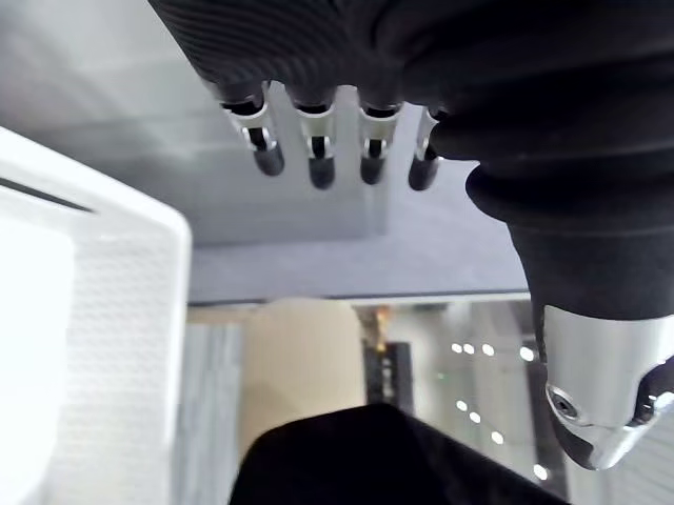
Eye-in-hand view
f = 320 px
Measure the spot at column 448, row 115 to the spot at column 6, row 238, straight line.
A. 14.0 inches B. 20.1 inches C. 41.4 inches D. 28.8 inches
A
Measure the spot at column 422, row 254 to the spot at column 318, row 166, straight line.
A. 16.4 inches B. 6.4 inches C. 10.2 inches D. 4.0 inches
A
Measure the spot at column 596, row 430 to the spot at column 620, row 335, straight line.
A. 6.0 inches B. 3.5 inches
B
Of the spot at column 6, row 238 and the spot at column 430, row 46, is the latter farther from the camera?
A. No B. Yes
A
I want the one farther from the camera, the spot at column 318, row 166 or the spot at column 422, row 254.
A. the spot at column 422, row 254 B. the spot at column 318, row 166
A
